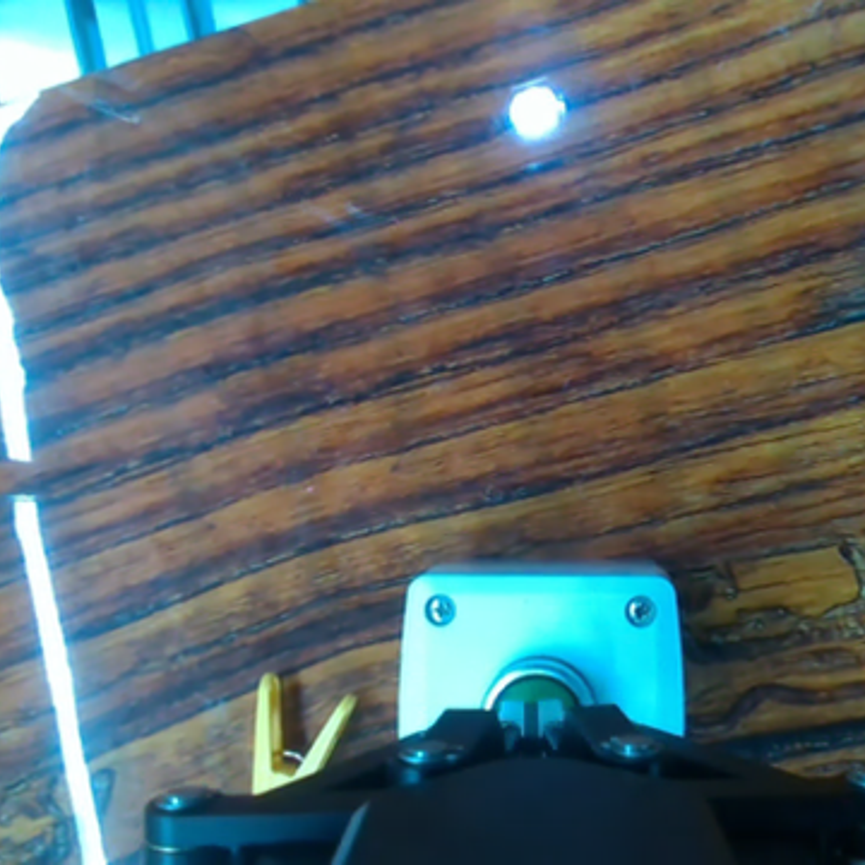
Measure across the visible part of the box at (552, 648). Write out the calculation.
True size ~ 7.3 cm
Opposite edges: (399, 650), (680, 647)
Size in the image = sqrt((680 - 399)**2 + (650 - 647)**2) = 281 px
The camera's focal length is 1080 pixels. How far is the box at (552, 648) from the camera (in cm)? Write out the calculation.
Distance from the camera = focal length * true size / size in the image = 1080 * 7.3 / 281 = 28.1 cm
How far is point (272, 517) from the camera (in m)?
0.364
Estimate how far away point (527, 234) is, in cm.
36.5
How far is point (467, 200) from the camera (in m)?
0.366
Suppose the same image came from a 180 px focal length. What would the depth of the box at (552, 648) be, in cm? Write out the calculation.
Distance from the camera = focal length * true size / size in the image = 180 * 7.3 / 281 = 4.7 cm
